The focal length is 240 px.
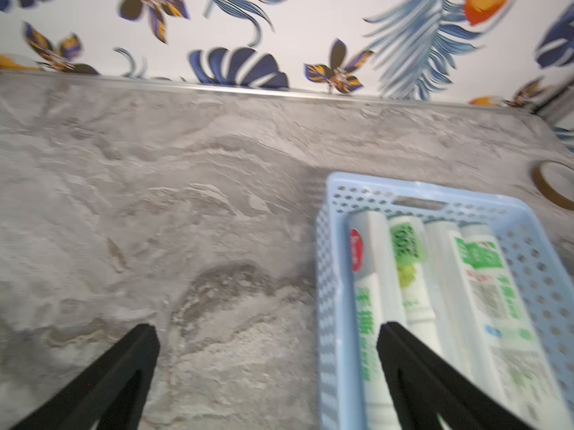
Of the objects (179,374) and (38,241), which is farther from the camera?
(38,241)

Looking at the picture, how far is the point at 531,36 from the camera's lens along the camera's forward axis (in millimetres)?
473

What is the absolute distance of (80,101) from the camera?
0.372 meters

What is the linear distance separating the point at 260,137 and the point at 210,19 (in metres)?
0.203

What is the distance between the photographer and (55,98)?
36.7 cm

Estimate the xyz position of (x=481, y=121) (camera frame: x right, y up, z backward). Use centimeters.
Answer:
(41.7, 19.0, -54.3)

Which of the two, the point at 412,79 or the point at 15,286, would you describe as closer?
the point at 15,286

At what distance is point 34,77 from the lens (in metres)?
0.380

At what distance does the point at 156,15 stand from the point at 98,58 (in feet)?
0.469

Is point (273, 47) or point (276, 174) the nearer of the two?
point (276, 174)

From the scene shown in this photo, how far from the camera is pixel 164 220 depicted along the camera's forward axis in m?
0.305

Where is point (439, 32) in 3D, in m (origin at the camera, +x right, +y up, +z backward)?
(0.273, 0.308, -0.442)

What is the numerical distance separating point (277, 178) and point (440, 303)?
0.246 meters

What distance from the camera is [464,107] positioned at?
22.06 inches

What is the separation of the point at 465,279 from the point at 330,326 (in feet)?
0.567

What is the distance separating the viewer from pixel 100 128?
1.162 ft

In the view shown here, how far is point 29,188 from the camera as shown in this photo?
29.1cm
